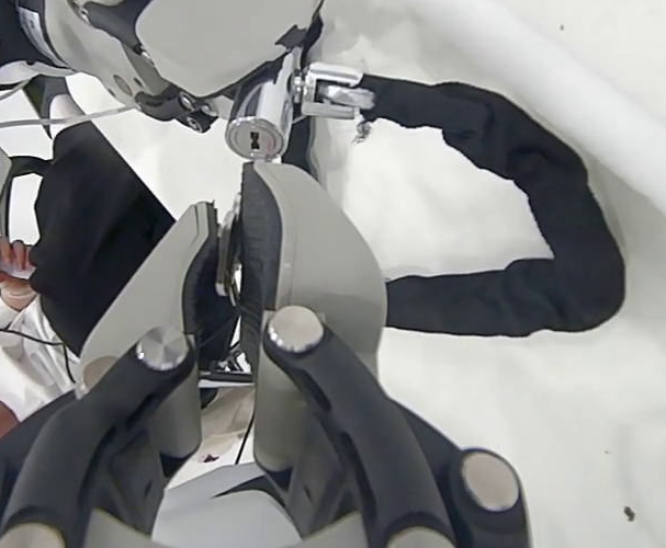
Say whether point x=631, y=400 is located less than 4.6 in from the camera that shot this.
nope

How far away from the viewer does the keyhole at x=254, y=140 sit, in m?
0.16 m

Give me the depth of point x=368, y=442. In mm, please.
73 mm

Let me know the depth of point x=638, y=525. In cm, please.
26 cm

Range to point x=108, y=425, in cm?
7 cm

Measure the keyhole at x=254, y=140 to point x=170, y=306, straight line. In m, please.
0.08 m

